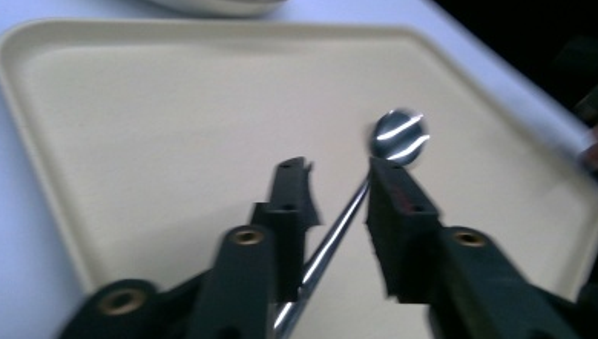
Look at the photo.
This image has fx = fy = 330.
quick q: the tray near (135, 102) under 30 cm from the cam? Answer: Yes.
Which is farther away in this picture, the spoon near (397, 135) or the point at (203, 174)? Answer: spoon near (397, 135)
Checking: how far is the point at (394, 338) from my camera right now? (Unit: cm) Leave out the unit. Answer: 14.9
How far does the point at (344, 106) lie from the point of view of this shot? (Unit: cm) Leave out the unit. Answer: 24.7
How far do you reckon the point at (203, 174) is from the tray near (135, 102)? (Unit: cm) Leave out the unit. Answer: 5.3
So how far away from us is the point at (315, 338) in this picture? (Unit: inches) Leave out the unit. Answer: 5.3
